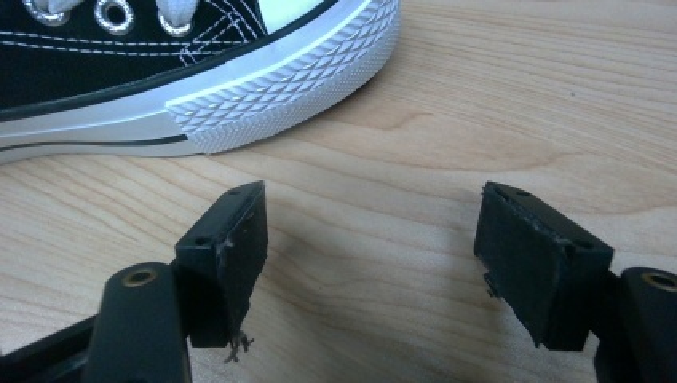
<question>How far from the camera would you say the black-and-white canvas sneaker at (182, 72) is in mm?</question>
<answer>104</answer>
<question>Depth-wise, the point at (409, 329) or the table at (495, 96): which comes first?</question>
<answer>point at (409, 329)</answer>
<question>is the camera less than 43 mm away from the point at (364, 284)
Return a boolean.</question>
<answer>False</answer>
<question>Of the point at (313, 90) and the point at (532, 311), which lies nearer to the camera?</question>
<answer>point at (532, 311)</answer>
